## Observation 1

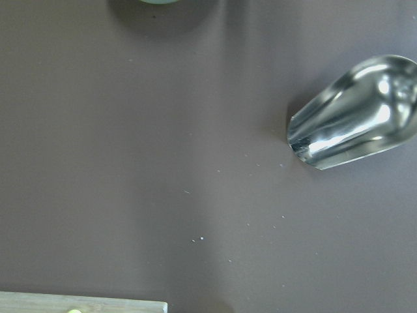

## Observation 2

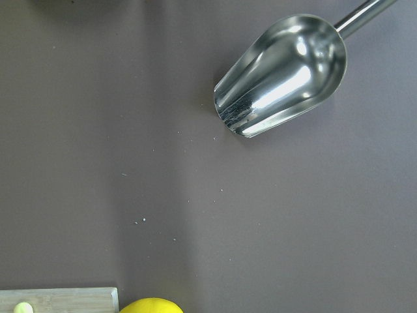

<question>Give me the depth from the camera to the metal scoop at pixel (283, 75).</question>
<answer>334mm</answer>
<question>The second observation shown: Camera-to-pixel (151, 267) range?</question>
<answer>378mm</answer>
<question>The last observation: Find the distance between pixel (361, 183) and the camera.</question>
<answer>362mm</answer>
